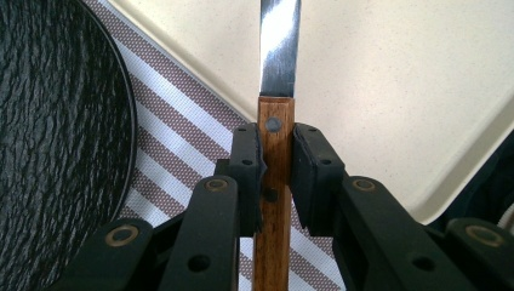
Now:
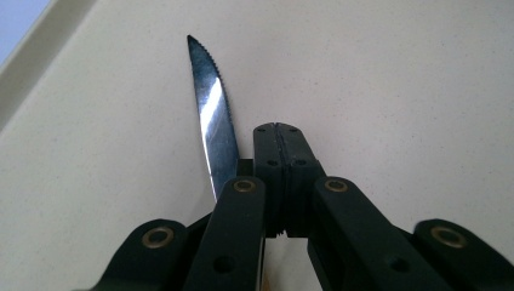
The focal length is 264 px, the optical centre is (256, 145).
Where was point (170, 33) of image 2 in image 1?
out of view
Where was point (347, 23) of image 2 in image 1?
out of view
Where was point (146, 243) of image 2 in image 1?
on the gripper
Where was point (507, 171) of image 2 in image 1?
out of view
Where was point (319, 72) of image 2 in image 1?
out of view
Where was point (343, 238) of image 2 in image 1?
on the gripper
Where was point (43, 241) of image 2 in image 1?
out of view
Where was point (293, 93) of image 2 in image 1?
out of view
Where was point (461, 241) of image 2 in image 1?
on the gripper
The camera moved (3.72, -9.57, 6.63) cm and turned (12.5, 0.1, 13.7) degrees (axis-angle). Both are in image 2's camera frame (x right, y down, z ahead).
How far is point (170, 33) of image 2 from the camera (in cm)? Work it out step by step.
In image 1: out of view, so can't triangulate
Estimated depth ≈ 14.0 cm
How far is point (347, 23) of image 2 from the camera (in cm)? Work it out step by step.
In image 1: out of view, so can't triangulate
Estimated depth ≈ 14.2 cm
